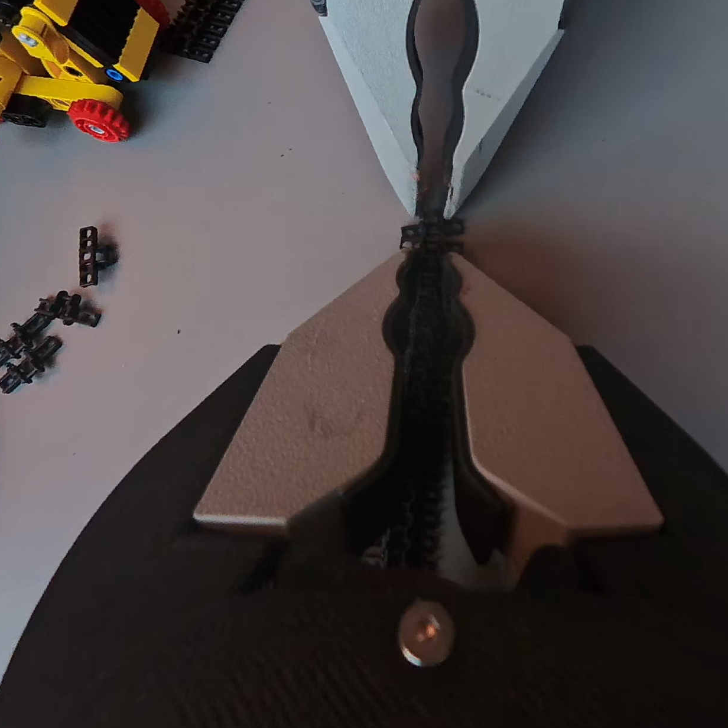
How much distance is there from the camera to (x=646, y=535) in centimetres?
6.2

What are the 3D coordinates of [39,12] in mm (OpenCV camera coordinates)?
(-92, -102, 140)

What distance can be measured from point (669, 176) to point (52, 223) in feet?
0.716

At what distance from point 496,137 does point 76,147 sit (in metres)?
0.154

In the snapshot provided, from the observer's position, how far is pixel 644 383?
0.140 metres

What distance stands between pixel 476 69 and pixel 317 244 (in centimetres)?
7.6

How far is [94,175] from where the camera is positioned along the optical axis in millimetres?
181

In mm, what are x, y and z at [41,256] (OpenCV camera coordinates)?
(-109, -40, 180)

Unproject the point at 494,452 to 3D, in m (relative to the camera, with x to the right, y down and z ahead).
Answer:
(0.021, 0.013, 0.074)

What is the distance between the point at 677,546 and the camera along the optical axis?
0.060m

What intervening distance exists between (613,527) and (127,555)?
0.063 metres

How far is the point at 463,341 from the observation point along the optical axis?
10.0cm

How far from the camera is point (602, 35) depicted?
6.12 inches

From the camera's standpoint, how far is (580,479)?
6.9cm

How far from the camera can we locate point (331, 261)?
0.532 ft

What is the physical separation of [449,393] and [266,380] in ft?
0.240

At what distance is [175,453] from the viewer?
81 millimetres
